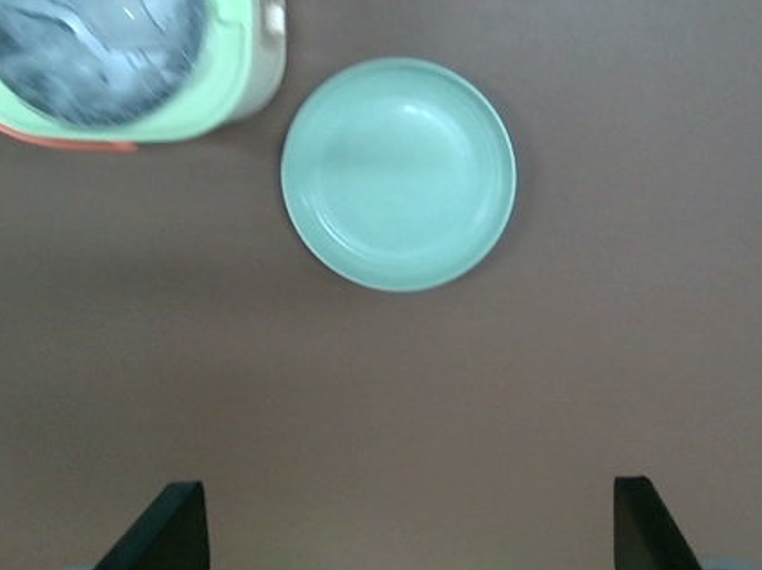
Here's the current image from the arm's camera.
How much more must the gripper move forward for its fingers to be level with the cream-white coral-banded rice cooker @ (95, 4), in millimeters? Answer in a sentence. For the fingertips to be even with the cream-white coral-banded rice cooker @ (95, 4), the arm must advance 256 mm.
Estimate how far the cream-white coral-banded rice cooker @ (95, 4) sits to the left or right of the gripper tips. (Unit: millimeters) Answer in a sentence. The sideways correction needed to align the end effector with the cream-white coral-banded rice cooker @ (95, 4) is 200 mm to the left.
In the hand cam, gripper up or down to aim squarely at the cream-white coral-banded rice cooker @ (95, 4)? Answer in a sentence. To face the cream-white coral-banded rice cooker @ (95, 4) head-on, the arm should shift in its camera frame up.
